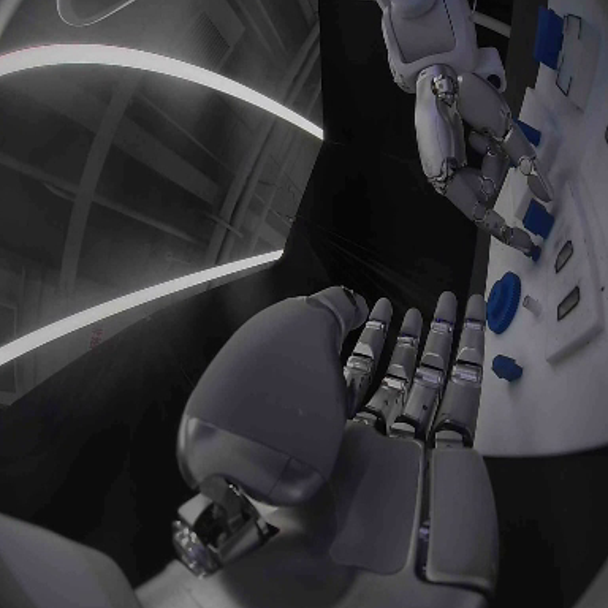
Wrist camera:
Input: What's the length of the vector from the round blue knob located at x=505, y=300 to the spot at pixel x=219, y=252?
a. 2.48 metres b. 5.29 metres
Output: a.
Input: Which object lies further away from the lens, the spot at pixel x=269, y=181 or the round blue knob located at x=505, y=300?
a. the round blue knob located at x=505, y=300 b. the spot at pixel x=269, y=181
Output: b.
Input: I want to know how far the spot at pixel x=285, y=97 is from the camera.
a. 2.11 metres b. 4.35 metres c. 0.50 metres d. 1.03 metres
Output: a.
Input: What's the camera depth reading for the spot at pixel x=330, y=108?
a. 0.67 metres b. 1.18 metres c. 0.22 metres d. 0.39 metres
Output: b.
